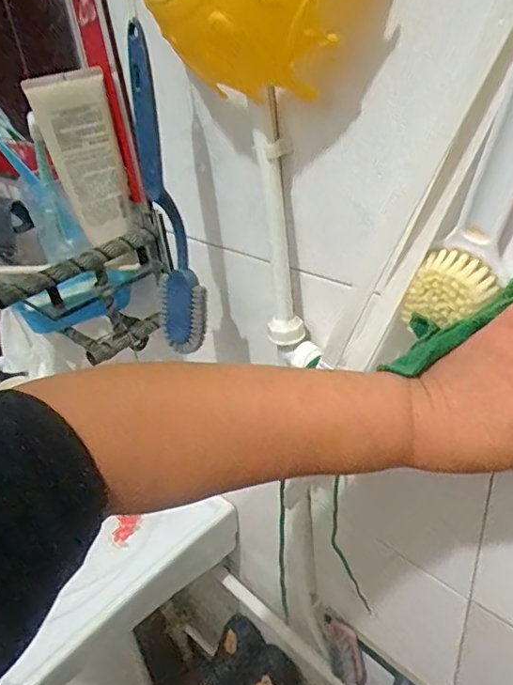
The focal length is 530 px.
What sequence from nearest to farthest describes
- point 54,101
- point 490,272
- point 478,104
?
point 478,104 → point 490,272 → point 54,101

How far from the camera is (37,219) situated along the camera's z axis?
627 millimetres

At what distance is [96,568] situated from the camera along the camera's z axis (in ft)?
2.492

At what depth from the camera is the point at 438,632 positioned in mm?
637

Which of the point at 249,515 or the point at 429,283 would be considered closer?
the point at 429,283

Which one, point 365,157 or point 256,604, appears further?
point 256,604

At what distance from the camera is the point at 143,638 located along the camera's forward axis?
124.1 centimetres

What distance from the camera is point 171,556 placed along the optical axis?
0.750 m

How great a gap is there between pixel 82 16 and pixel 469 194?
1.378ft

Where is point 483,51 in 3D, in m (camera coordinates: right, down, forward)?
(0.114, -0.147, 0.266)

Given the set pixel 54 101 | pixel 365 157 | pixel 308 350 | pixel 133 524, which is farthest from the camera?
pixel 133 524

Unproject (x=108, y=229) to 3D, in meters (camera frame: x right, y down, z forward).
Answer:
(-0.165, -0.126, 0.593)

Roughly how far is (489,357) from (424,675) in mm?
531

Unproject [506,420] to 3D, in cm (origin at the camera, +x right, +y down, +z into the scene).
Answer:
(13.5, 4.2, 28.6)

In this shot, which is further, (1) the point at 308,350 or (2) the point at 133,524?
(2) the point at 133,524

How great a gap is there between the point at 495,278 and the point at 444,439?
0.349ft

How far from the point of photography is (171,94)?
0.440m

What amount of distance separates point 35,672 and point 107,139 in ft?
2.063

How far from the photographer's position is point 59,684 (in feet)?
2.255

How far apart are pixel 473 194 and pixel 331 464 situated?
17.8cm

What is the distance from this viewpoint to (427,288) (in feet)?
1.127

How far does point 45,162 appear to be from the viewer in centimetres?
58.1
